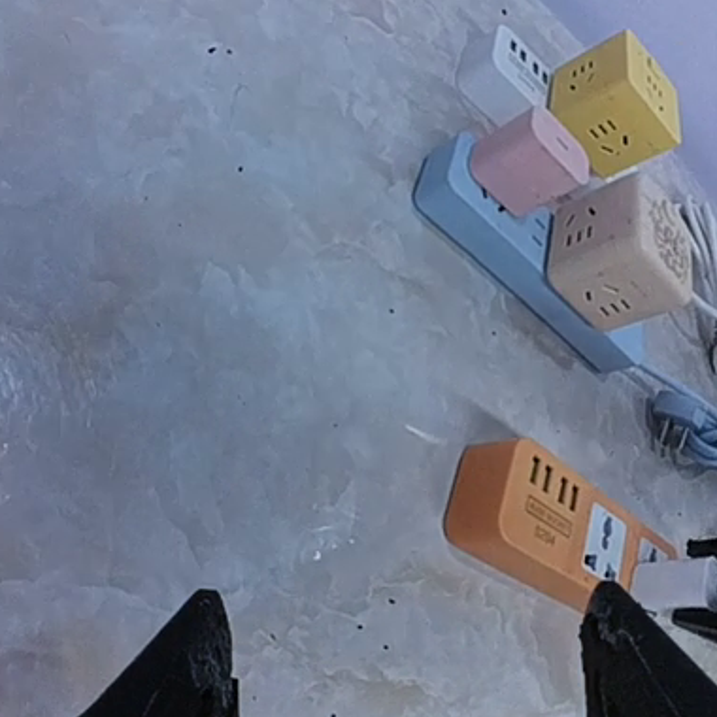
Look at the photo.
Can you tell me whether moving the gripper 0.18m forward would bring its fingertips beyond the light blue power strip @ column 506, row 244? Write 1 for yes and 0 for no.

0

The yellow cube socket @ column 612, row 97 is where the plug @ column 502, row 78 has to end up. Which way does it move, left or right?

right

Which way, left or right, should the beige cube adapter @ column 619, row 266 be dragged across the image to reach the plug?

left

Within the camera frame, is the yellow cube socket situated up or down from the beige cube adapter?

up

